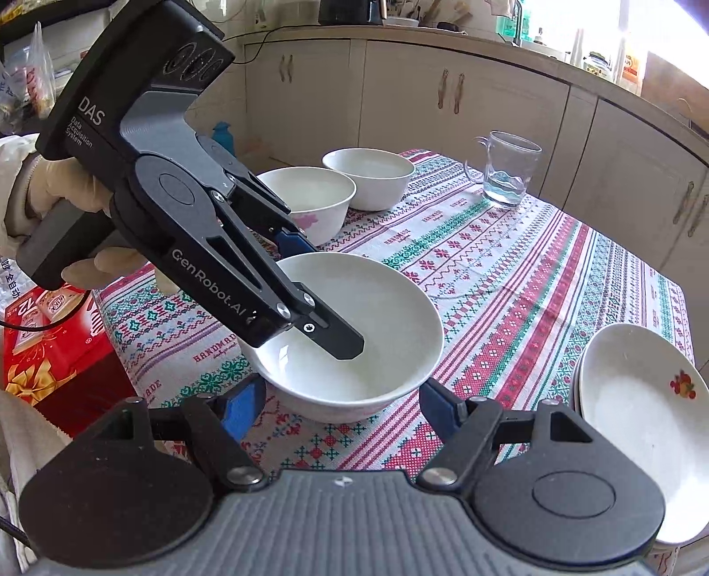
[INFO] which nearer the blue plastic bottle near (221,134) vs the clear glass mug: The clear glass mug
